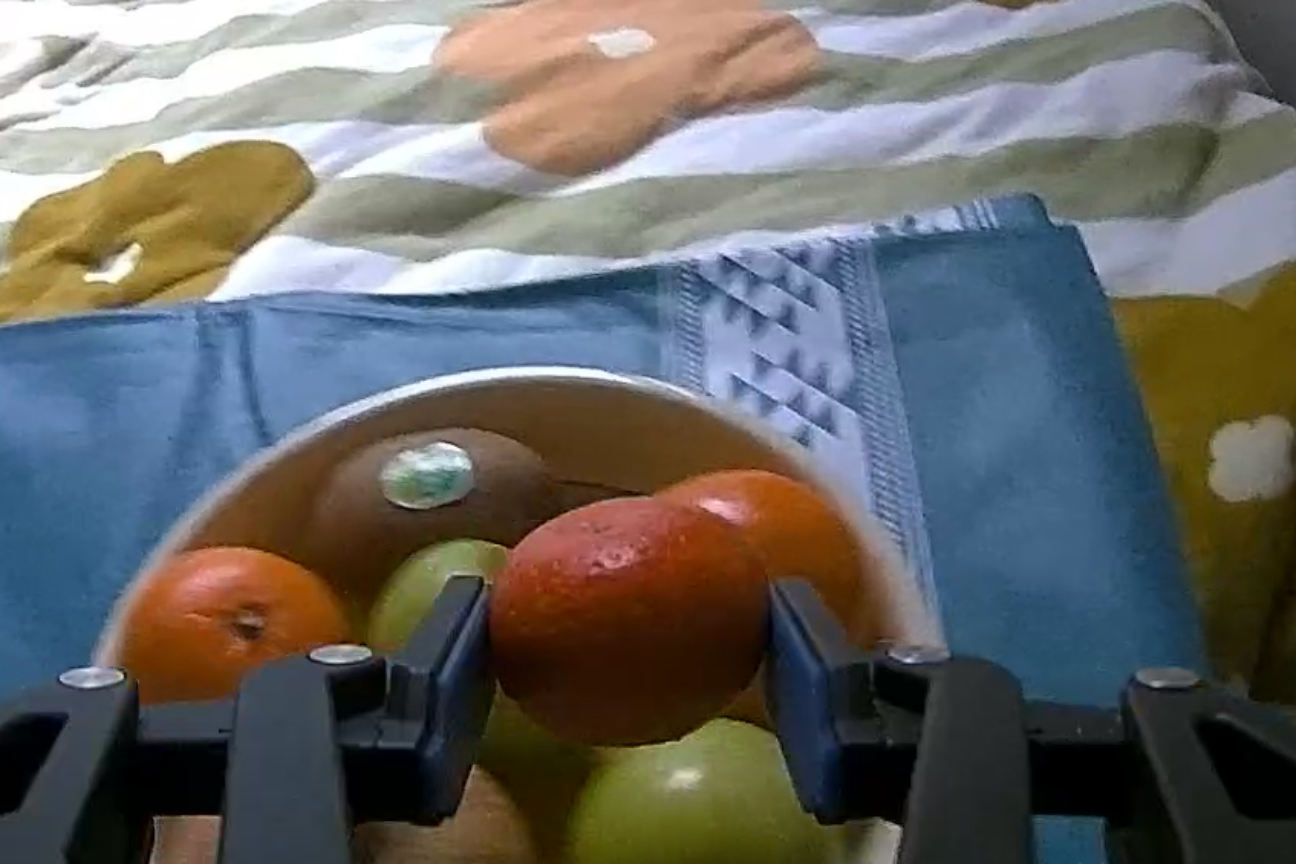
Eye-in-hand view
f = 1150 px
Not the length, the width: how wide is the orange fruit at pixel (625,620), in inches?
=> The orange fruit at pixel (625,620): about 1.2 in.
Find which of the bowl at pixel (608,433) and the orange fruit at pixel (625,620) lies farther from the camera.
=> Probably the bowl.
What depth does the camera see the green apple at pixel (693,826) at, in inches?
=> It's roughly 7.6 in from the lens.
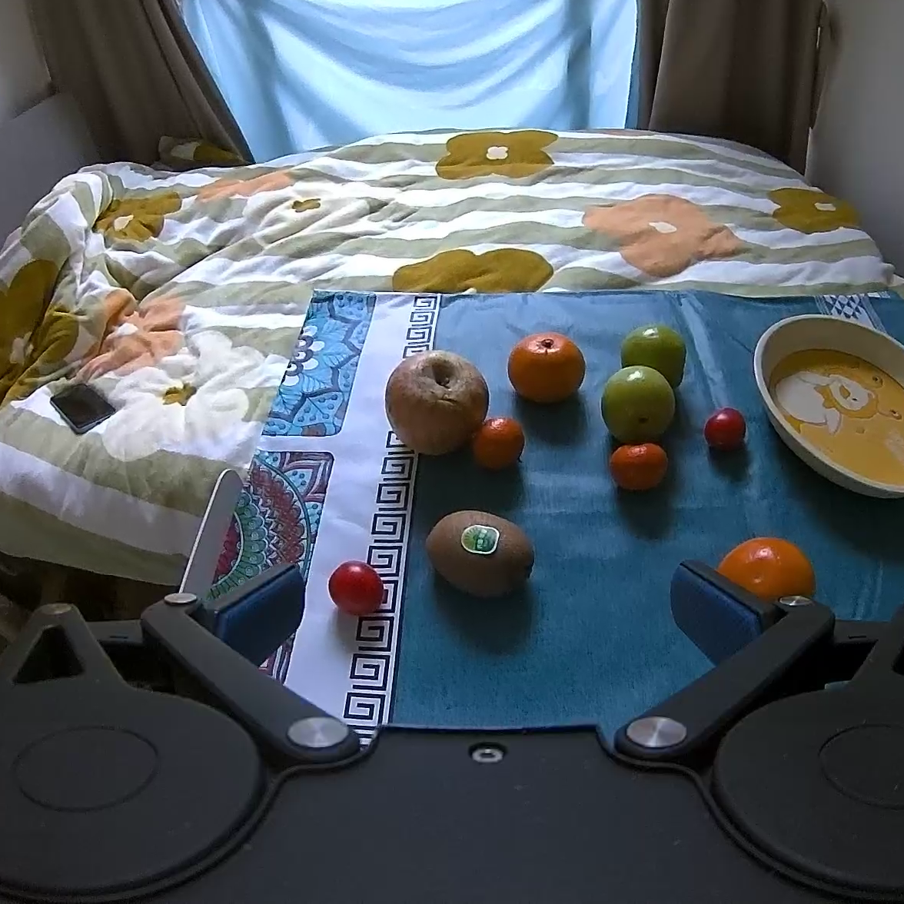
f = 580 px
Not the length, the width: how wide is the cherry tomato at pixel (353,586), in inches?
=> The cherry tomato at pixel (353,586): about 1.3 in.
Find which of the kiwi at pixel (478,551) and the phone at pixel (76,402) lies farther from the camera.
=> Probably the phone.
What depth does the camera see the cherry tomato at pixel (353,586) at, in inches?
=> It's roughly 12.5 in from the lens.
